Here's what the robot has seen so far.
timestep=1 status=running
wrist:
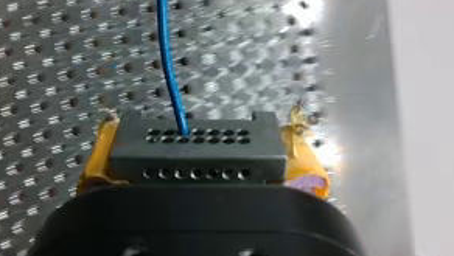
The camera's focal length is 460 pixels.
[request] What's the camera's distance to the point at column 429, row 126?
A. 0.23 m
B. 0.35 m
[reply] B.
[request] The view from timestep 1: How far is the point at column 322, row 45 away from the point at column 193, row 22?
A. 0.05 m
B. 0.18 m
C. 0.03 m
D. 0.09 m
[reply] D.
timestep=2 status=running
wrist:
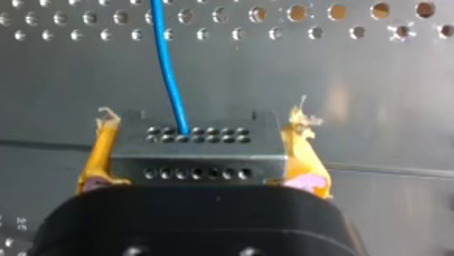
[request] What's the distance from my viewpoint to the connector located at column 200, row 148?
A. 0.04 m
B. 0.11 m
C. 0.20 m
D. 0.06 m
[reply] B.
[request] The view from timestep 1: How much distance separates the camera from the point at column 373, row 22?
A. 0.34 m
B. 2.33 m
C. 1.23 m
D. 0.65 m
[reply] A.
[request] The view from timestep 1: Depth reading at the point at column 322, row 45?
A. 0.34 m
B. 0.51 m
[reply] A.
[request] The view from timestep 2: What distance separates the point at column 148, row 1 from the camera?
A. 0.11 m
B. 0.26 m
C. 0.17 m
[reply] B.
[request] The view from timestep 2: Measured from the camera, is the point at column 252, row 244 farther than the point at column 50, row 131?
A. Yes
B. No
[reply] B.
